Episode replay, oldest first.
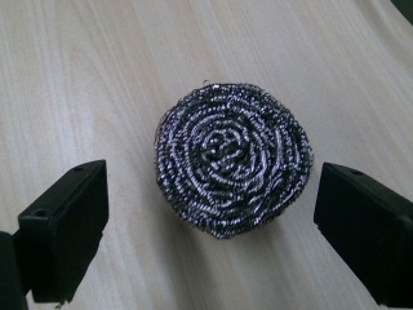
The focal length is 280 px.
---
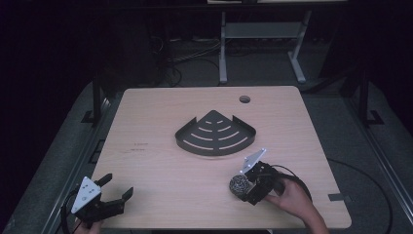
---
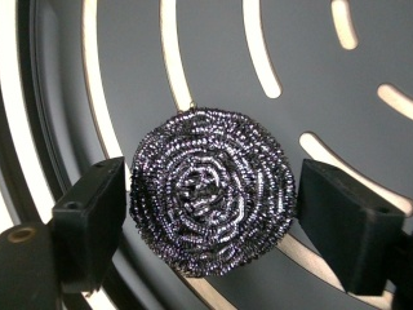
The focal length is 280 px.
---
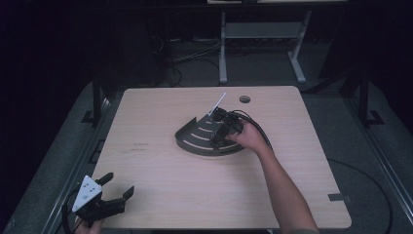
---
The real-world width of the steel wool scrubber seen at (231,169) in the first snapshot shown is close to 5.7 cm.
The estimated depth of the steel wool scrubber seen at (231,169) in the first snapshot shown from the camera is 10.1 cm.
